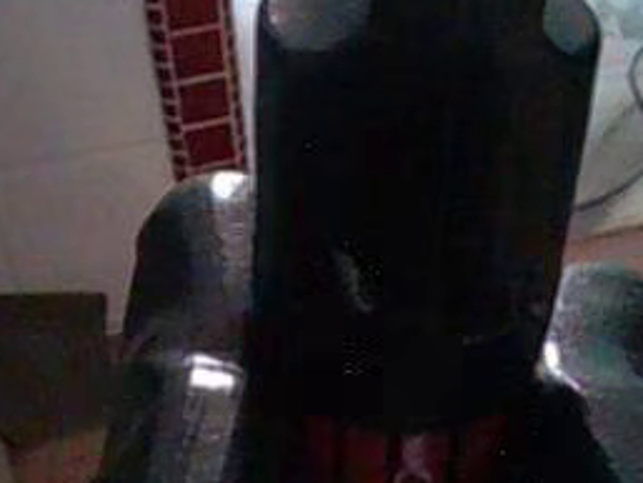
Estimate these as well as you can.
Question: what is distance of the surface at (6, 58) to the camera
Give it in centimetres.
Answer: 87.8cm.

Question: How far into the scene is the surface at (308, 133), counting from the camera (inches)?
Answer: 2.6in.

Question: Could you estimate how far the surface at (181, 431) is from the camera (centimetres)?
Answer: 7.0cm.

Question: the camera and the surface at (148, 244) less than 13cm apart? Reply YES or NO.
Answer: YES.

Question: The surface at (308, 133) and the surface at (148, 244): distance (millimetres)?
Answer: 34mm.

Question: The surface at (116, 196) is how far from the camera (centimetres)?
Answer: 100.2cm.

